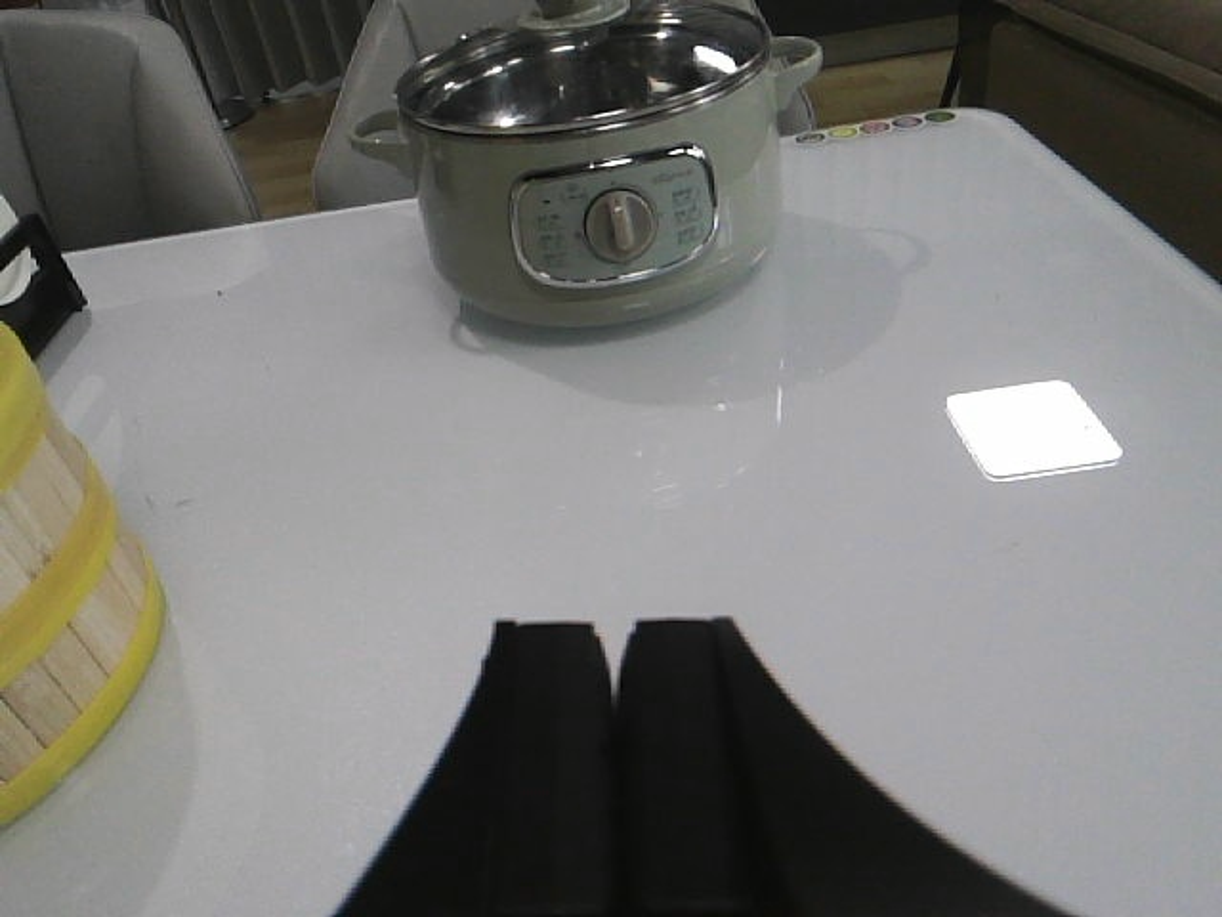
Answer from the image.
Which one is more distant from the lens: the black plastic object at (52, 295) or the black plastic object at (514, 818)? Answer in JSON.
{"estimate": "black plastic object at (52, 295)"}
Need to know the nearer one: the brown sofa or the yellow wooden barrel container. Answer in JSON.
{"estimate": "yellow wooden barrel container"}
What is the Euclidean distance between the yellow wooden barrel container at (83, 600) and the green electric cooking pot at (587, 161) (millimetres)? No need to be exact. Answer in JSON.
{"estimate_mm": 327}
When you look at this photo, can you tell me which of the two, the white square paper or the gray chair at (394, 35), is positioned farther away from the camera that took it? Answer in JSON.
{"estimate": "gray chair"}
